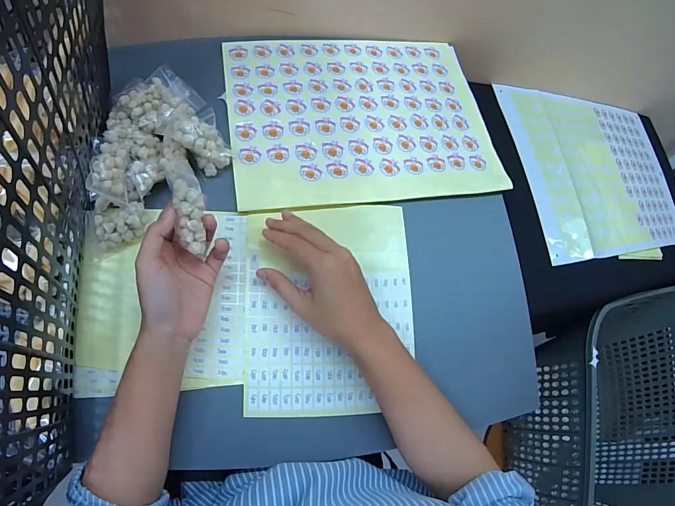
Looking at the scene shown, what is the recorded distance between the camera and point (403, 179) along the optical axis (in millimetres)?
445

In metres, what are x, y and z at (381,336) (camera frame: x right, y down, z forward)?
(0.038, 0.070, 0.341)

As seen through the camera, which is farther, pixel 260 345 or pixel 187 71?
pixel 187 71

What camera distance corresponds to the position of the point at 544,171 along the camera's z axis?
599 millimetres

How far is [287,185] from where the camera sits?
41.1 cm

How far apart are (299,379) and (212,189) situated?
0.21m

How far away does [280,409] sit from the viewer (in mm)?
350

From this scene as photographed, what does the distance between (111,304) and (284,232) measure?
0.592 feet

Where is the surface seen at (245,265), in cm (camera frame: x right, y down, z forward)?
(-8.8, 1.3, 38.4)

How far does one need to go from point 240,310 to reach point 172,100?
229mm

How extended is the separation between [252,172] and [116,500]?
339mm

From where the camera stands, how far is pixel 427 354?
0.40 metres

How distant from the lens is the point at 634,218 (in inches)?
24.82

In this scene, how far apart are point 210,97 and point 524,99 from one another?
543mm

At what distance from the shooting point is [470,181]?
464mm

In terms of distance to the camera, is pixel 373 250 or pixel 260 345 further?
pixel 373 250

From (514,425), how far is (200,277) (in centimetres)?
79.6

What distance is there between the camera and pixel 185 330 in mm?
298

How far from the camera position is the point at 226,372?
34.7 centimetres

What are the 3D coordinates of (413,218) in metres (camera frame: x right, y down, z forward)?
(0.083, -0.037, 0.438)
